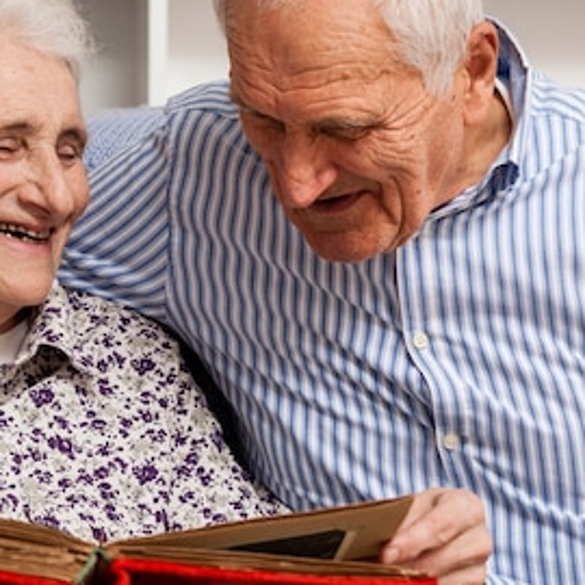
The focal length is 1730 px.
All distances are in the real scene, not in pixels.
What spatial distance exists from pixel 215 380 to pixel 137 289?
0.40 ft

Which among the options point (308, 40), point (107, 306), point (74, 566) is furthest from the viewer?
point (107, 306)

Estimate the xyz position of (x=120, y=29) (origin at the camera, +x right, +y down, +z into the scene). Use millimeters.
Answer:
(-275, -422, 2754)

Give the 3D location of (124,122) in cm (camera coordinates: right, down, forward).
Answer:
(-20, -20, 203)

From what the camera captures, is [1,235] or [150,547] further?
[1,235]

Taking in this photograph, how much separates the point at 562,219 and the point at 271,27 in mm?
340

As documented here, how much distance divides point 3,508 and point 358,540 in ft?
1.23

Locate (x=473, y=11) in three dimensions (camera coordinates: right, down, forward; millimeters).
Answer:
(158, -247, 1535)

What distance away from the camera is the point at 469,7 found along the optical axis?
5.02 feet

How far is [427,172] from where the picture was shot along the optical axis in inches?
60.7

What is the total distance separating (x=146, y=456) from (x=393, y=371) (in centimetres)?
24

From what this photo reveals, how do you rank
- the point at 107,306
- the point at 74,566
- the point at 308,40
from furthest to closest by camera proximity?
the point at 107,306, the point at 308,40, the point at 74,566

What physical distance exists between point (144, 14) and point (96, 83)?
176 millimetres

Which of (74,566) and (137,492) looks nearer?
(74,566)

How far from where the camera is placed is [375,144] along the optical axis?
4.88 feet

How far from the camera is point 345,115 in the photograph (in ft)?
4.78

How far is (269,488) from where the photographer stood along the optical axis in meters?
1.70

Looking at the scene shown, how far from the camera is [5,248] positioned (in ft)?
5.23

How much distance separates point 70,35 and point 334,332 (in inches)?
15.2

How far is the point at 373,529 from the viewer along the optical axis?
1.26 m

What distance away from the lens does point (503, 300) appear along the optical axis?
162 cm

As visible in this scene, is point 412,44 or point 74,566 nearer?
point 74,566

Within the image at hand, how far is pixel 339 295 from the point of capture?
164 centimetres
